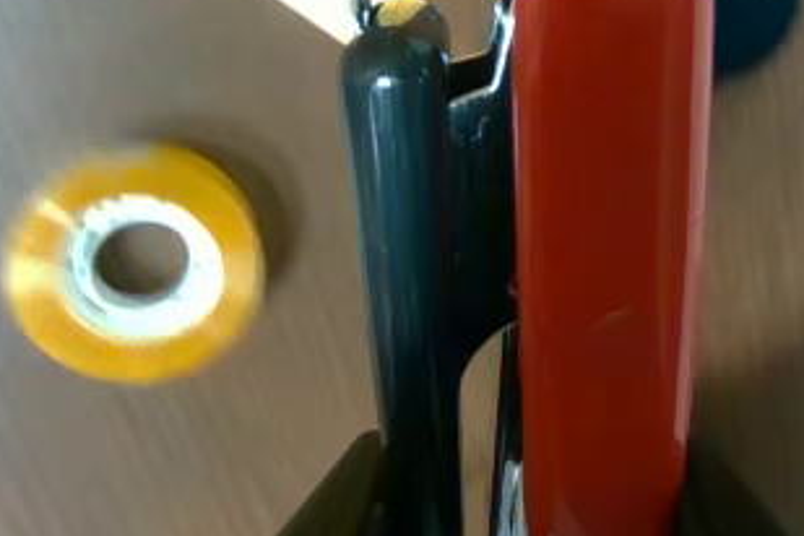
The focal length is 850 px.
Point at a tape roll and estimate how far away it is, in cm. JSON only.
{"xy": [126, 336], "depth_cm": 20.1}
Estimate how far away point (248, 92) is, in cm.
21.4
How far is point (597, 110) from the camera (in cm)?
6.3
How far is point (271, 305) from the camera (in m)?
0.230
